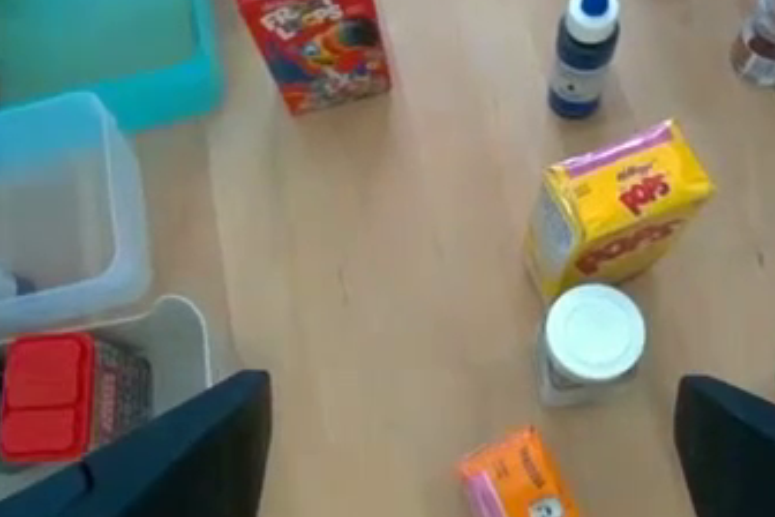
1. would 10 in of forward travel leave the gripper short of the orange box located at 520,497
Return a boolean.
False
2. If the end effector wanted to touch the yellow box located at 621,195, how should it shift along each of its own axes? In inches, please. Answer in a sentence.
The hand-frame displacement from the fingertips to the yellow box located at 621,195 is 3.5 in to the right, 1.0 in down and 9.3 in forward.
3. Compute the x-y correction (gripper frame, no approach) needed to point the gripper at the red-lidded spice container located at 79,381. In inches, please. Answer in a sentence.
It's 7.0 in to the left and 5.0 in down.
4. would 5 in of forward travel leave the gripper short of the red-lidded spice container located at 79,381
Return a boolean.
True
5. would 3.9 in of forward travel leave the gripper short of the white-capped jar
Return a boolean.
True
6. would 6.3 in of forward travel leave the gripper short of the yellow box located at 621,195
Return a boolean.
True
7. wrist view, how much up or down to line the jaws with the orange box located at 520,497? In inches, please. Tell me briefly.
Around 5.3 in down, I think.
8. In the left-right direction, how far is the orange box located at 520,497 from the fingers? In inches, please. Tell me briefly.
Probably 1.5 in to the right.
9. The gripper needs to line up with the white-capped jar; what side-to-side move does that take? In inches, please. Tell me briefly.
3.0 in to the right.
